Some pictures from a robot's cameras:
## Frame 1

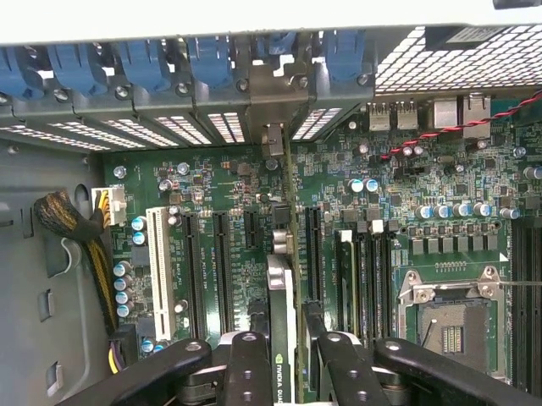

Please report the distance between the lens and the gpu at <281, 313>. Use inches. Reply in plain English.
6 inches from the camera.

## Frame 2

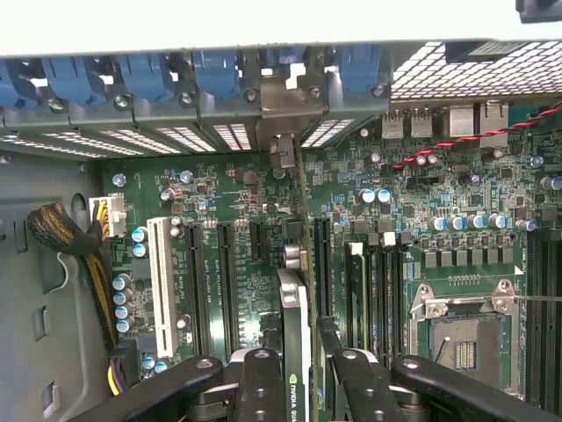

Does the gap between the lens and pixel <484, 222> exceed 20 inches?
Nope.

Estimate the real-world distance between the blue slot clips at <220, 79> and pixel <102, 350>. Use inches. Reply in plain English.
Just about 8 inches.

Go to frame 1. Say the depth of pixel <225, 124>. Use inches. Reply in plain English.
It's roughly 6 inches from the lens.

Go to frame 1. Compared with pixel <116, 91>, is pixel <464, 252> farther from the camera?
Yep.

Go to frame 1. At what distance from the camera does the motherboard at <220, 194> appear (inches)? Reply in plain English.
9 inches or so.

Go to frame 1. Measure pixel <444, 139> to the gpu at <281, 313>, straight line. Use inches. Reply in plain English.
Looks like 6 inches.

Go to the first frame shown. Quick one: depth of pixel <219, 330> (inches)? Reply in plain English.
9 inches, roughly.

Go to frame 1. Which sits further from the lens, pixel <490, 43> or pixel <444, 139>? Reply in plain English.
Pixel <444, 139> is the farther one.

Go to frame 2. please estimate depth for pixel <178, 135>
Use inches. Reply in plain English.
6 inches from the camera.

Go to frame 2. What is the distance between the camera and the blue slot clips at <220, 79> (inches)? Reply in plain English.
Depth: 4 inches.

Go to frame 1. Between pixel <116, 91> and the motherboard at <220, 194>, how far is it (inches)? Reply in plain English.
Looks like 5 inches.

